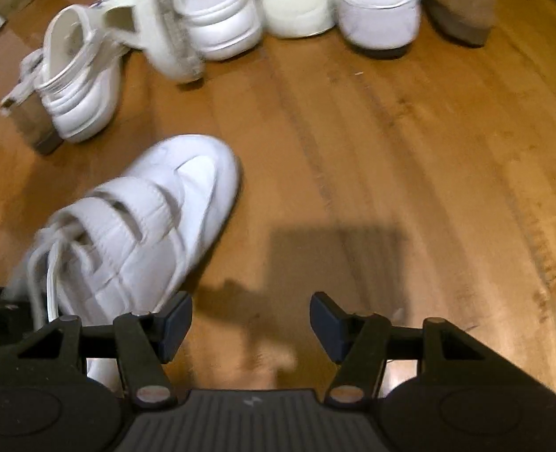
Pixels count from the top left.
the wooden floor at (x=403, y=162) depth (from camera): 24.7 cm.
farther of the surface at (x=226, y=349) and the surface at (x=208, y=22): The surface at (x=208, y=22).
